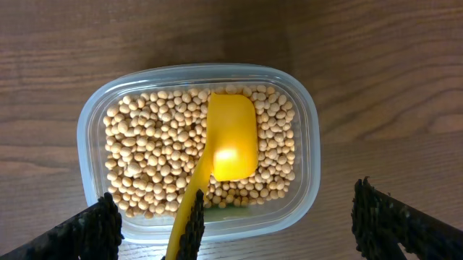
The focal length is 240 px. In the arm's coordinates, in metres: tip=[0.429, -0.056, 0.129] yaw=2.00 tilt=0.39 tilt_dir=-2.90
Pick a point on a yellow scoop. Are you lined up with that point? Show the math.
Yellow scoop: at (228, 158)
Spot straight below the gripper: (222, 176)
Offset right in the picture ~ 0.003 m
Offset up in the picture ~ 0.014 m
Picture right, in the arm's axes = (cos(yaw), sin(yaw)) = (cos(2.00), sin(2.00)) = (-0.416, 0.909)
Picture up, in the arm's axes = (-sin(yaw), cos(yaw)) = (-0.909, -0.416)
Move = offset right * picture right + offset up * picture up = 0.003 * (-0.416, 0.909) + 0.014 * (-0.909, -0.416) = (-0.014, -0.003) m
Goal = tip + move = (0.429, -0.056) + (-0.014, -0.003) = (0.415, -0.059) m
Distance to move = sqrt((-0.014)**2 + (-0.003)**2) = 0.014 m
Lined up (within 0.02 m)? 0.014 < 0.02, so yes
